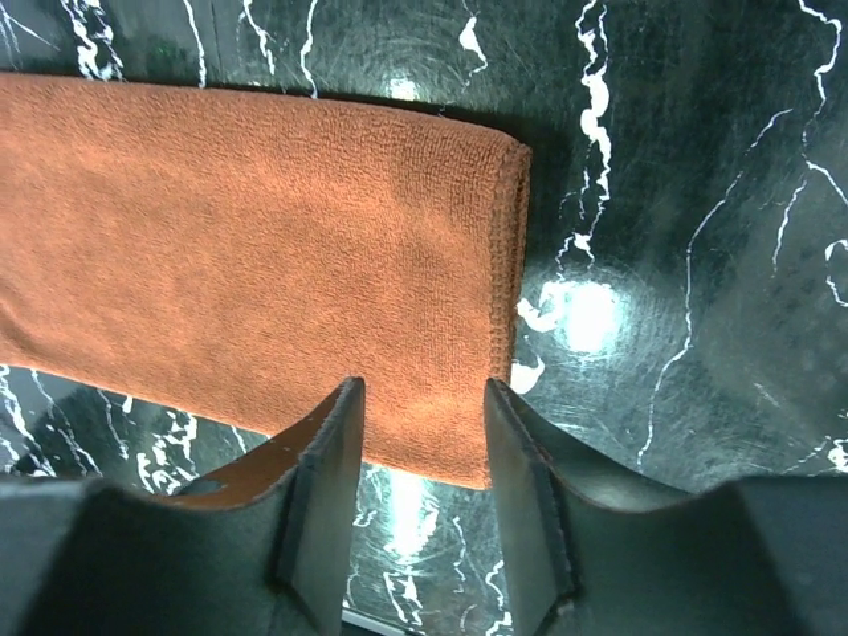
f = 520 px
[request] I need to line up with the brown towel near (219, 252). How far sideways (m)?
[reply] left by 0.080 m
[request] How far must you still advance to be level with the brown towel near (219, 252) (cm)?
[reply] 7.1 cm
